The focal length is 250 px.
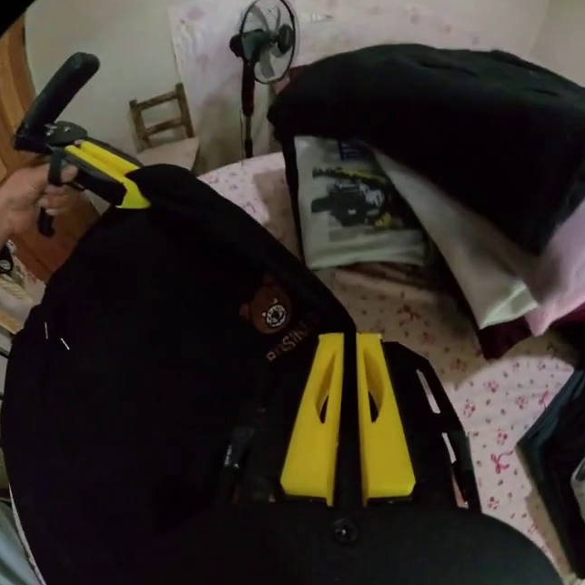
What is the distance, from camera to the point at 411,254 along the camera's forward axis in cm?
27.1

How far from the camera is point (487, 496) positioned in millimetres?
151

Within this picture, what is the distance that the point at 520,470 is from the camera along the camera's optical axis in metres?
0.156

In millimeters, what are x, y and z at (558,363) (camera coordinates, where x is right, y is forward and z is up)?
(367, 215, -84)

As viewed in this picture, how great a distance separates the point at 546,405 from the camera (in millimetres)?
186

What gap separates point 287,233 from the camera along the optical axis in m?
0.370

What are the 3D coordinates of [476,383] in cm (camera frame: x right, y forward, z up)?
(20.6, 22.3, -9.8)

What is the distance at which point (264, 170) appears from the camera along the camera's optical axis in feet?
1.572

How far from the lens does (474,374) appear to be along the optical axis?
0.754ft

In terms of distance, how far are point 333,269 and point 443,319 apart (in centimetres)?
15.3

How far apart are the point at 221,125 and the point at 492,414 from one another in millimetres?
1676

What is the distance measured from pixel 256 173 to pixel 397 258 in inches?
13.36

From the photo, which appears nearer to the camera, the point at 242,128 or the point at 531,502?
the point at 531,502

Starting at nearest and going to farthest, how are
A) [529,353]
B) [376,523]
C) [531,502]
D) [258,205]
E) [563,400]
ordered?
[376,523]
[531,502]
[563,400]
[529,353]
[258,205]

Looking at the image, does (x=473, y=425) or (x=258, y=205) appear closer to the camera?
(x=473, y=425)

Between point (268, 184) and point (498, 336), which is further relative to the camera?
point (268, 184)

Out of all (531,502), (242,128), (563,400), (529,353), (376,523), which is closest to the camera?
(376,523)

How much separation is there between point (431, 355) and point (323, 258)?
16.3 cm

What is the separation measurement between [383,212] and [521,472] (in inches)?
13.50

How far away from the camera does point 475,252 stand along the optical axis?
166 mm

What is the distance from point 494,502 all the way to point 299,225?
0.385 meters

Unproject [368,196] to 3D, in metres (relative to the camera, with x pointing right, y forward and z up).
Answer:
(0.082, 0.274, 0.112)

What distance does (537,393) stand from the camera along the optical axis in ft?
0.657
